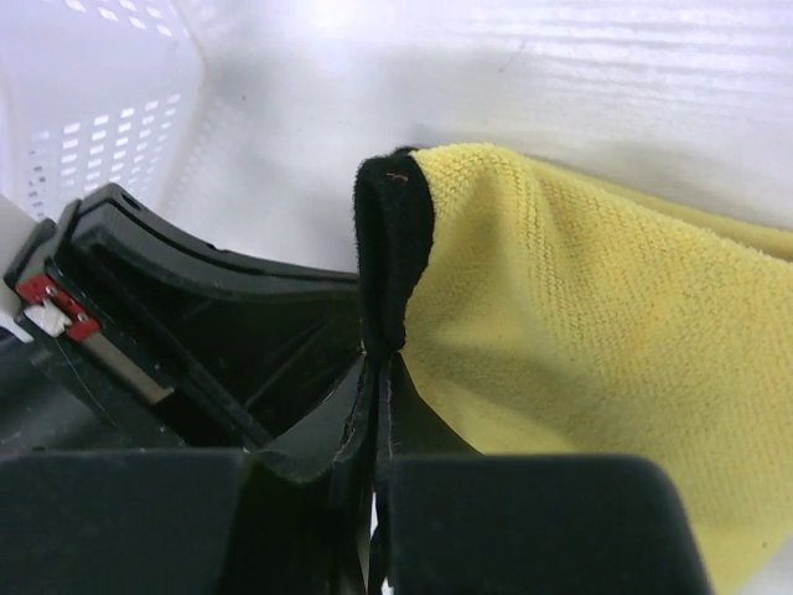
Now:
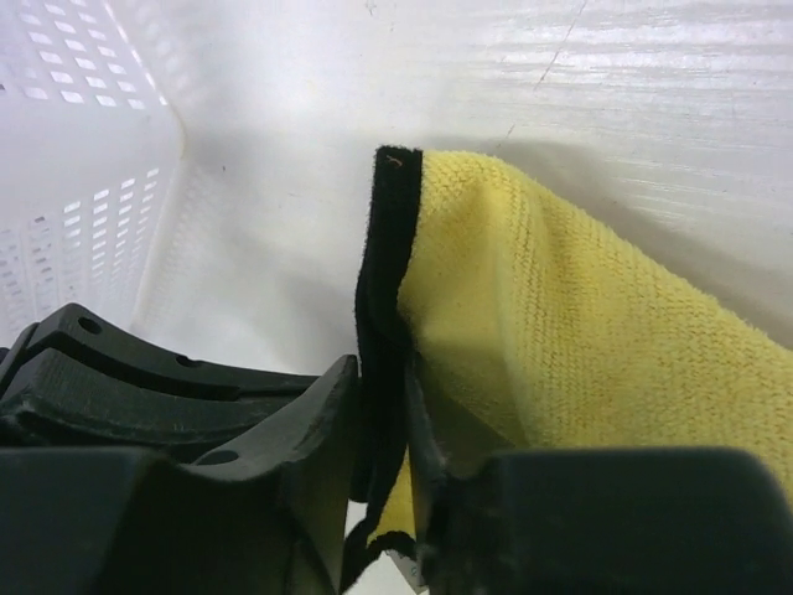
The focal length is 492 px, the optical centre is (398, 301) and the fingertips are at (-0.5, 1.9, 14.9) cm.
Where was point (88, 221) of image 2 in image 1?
[112, 138]
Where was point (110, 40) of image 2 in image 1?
out of view
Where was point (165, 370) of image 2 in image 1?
[198, 249]
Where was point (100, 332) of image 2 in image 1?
[140, 210]
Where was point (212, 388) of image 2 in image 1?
[241, 267]
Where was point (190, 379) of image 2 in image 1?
[220, 259]
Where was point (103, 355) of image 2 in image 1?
[147, 225]
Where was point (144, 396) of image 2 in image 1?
[186, 257]
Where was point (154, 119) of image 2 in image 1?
[179, 47]
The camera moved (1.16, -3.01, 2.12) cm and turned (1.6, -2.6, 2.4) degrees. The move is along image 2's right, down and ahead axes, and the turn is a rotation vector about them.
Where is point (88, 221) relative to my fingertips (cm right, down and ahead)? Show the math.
Match in image 1: (112, 138)
Lens distortion: small
Without the rotation = (112, 138) rotated by (-1.6, 2.6, -2.4) degrees = (137, 168)
Disparity in y = 168 - 221 = -53 px
Pixels from centre = 168 - 301 = -133 px
Depth = (focal length * move down - pixels from centre * move ahead) / disparity = (492 * (-3.01) - (-133) * 2.12) / (-53) = (-1480.92 - (-281.96)) / (-53) = -1198.96 / (-53) = 22.6 cm
Right of the camera: about -14.5 cm
Down from the camera: about -3.7 cm
From the fingertips = (right, down, depth) - fingertips = (-14.5, -3.7, 22.6) - (-0.5, 1.9, 14.9) = (-14.0, -5.6, 7.7) cm
Between the fingers? no
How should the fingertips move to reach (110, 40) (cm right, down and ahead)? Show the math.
Match in image 1: out of view, so can't triangulate
Estimated depth: about 23.3 cm
Right of the camera: about -13.9 cm
Down from the camera: about -12.6 cm
From the fingertips = (right, down, depth) - fingertips = (-13.9, -12.6, 23.3) - (-0.5, 1.9, 14.9) = (-13.4, -14.5, 8.4) cm
Between the fingers? no
